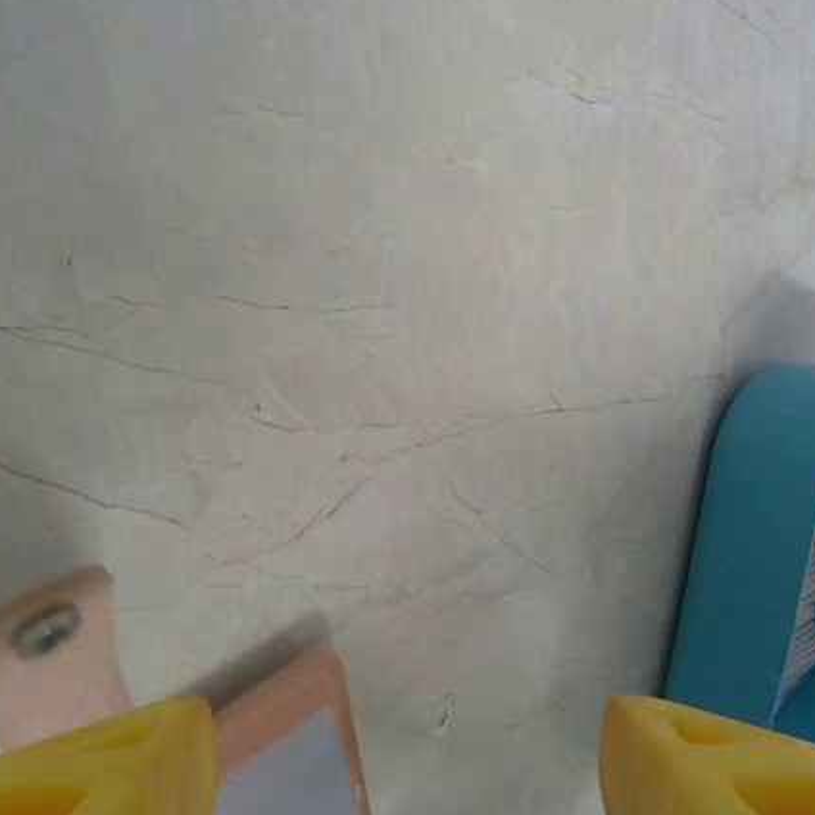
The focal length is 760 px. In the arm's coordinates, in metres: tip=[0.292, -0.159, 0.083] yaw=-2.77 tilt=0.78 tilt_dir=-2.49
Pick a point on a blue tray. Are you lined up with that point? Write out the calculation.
Blue tray: at (785, 421)
Where the gripper would land if lowered vertically: (157, 579)
Gap right in the image ≈ 0.209 m
Gap up in the image ≈ 0.001 m
Image right, in the arm's axes = (cos(yaw), sin(yaw)) = (cos(-2.77), sin(-2.77)) = (-0.932, -0.363)
Image up, in the arm's axes = (-sin(yaw), cos(yaw)) = (0.363, -0.932)
Move = gap right × image right + gap up × image up = 0.209 × (-0.932, -0.363) + 0.001 × (0.363, -0.932) = (-0.194, -0.077) m
Target = tip + move = (0.292, -0.159) + (-0.194, -0.077) = (0.098, -0.236) m
Distance to move = √((-0.194)² + (-0.077)²) = 0.209 m
Lined up (within 0.02 m)? 0.209 ≥ 0.02, so no
